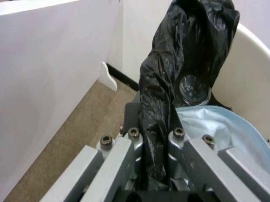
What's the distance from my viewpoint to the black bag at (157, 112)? Roughly 9.5 cm.
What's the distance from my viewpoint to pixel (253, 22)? Roughly 69.1 cm.
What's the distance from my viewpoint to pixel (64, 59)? Roughly 43.0 cm.
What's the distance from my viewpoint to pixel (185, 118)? Roughly 16.0 cm.
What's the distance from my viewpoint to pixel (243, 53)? Roughly 18.7 cm.
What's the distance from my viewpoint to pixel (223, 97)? Roughly 23.1 cm.
